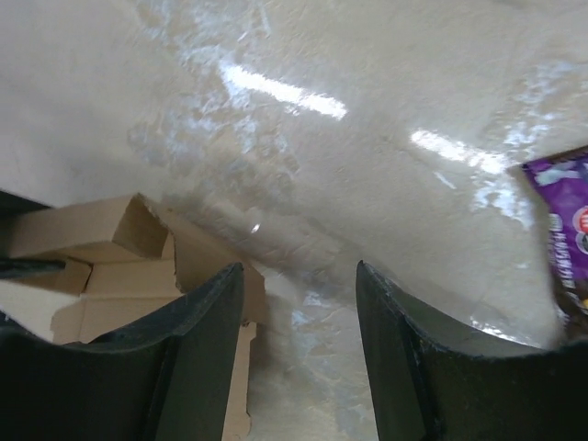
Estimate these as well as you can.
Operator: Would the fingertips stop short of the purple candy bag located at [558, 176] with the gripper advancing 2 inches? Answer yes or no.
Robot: No
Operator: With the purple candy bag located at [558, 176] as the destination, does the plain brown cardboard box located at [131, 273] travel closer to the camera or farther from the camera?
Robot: closer
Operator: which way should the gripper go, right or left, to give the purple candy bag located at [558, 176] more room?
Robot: left
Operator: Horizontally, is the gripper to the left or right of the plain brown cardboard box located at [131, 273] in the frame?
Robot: right
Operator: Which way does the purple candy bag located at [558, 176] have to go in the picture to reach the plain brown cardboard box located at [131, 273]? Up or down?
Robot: down
